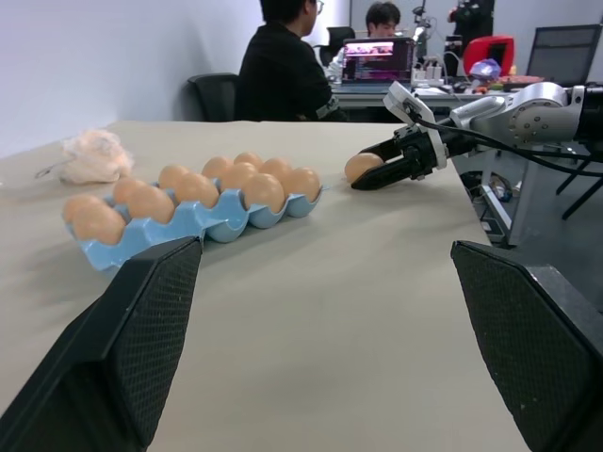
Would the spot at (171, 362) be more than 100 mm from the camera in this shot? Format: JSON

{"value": false}

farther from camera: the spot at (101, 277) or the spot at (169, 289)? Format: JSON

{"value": "spot at (101, 277)"}

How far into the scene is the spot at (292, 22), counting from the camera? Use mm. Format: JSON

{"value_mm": 1189}

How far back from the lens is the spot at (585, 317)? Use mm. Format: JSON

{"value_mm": 62}

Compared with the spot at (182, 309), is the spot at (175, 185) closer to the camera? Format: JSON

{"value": false}

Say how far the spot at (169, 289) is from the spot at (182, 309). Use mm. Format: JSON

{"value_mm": 10}

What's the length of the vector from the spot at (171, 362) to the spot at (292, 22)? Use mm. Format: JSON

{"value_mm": 1308}

